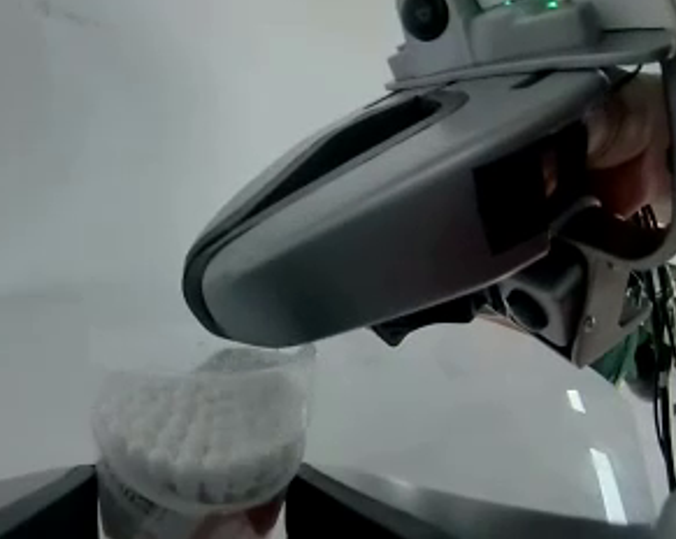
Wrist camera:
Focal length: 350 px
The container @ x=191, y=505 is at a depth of 59 mm.
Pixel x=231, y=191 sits 543 mm from the camera.
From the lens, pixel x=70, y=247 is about 304 mm away.
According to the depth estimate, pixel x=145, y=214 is 394 mm from the camera.
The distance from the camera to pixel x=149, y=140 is 379 mm.
